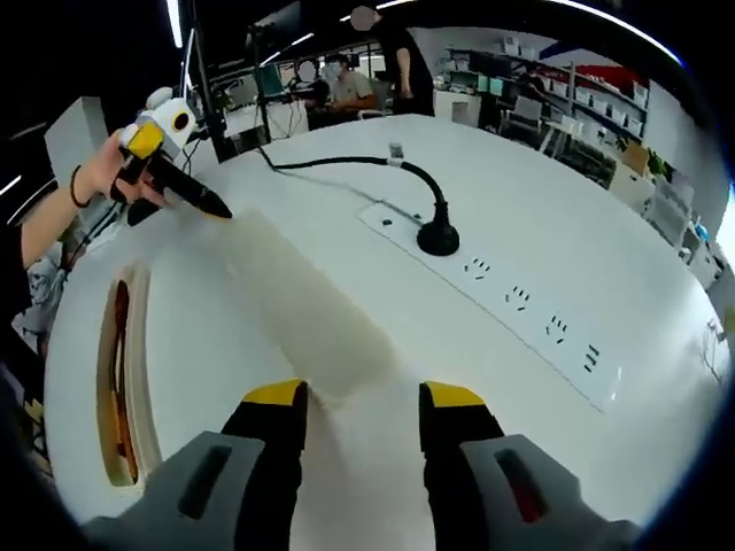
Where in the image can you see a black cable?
[345,160]

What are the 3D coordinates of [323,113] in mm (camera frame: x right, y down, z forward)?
(-364, -1414, 1756)

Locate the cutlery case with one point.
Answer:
(134,385)

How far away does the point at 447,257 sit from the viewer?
0.19 meters

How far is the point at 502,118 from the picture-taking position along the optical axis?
2.50 metres

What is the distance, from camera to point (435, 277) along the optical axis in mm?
180

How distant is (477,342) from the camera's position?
0.14m

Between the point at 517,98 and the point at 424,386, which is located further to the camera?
the point at 517,98

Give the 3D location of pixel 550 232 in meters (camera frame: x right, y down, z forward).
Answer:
(0.215, -0.049, 0.217)

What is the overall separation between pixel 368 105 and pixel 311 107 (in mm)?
522

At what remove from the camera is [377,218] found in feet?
0.78

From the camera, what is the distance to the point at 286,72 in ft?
7.18

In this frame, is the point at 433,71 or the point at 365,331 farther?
the point at 433,71

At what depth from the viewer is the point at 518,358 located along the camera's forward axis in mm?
127

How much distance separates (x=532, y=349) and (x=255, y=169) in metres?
0.47

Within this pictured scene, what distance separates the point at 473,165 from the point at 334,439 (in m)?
0.41

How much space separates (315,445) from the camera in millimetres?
102

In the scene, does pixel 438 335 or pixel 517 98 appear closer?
pixel 438 335

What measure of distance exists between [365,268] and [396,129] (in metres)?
0.50

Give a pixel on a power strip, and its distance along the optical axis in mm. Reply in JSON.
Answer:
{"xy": [505, 301], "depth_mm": 159}
